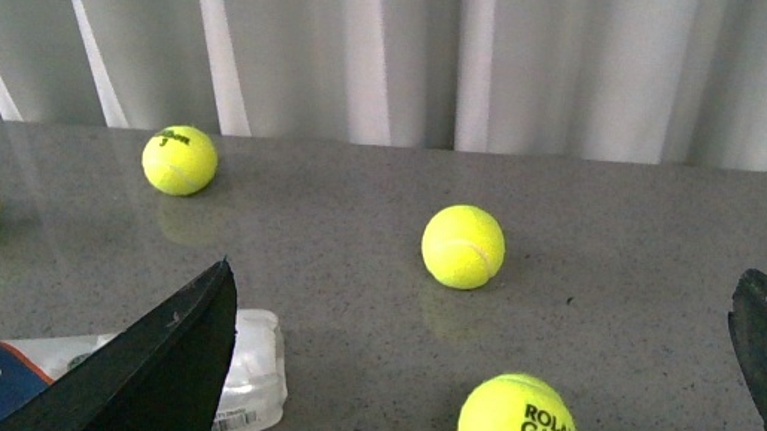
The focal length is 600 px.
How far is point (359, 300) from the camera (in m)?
0.47
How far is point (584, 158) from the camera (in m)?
0.70
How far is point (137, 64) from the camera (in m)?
0.66
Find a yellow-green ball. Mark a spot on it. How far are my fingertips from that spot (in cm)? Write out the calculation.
Where the fingertips would meet: at (471, 282), depth ≈ 10.0 cm
Yellow-green ball: at (462, 242), depth ≈ 45.3 cm
Forward = object depth - fingertip depth = 45.3 - 10.0 = 35.3 cm
Right of the fingertips ≈ 2.1 cm
Down from the fingertips ≈ 4.9 cm
Distance = sqrt(forward^2 + right^2 + down^2) = sqrt(35.3^2 + 2.1^2 + 4.9^2) = 35.7 cm
